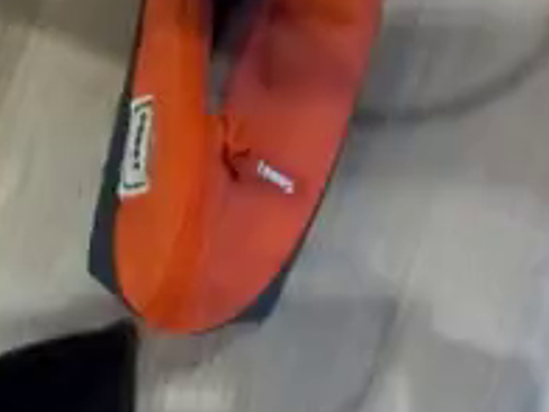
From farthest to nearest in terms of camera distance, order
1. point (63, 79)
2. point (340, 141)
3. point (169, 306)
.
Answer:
point (63, 79) > point (340, 141) > point (169, 306)

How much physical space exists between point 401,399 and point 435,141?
4.17 inches

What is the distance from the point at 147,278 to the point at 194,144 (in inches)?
2.18

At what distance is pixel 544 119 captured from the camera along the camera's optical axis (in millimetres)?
436

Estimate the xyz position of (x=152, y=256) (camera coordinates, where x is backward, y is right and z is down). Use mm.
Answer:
(-359, -43, 18)

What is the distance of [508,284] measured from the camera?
1.387 ft

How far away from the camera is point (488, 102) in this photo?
43.6 centimetres

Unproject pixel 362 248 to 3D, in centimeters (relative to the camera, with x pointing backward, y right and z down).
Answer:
(-42.2, 3.5, 1.7)

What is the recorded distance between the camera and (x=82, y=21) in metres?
0.432

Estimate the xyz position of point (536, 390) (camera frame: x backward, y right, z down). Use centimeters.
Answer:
(-41.5, 10.2, 7.3)

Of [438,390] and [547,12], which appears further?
[547,12]

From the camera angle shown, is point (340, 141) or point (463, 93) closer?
point (340, 141)

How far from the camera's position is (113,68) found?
1.408 feet

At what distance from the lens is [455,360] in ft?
1.363

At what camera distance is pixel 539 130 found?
435mm

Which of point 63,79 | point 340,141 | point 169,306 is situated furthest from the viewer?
point 63,79

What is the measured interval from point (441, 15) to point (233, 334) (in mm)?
158

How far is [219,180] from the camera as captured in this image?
0.342m

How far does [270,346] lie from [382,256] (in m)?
0.058

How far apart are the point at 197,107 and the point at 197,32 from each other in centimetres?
2.5

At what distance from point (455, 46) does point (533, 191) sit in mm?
68

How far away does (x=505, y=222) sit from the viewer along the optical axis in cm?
42.7

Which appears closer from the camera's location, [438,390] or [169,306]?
[169,306]
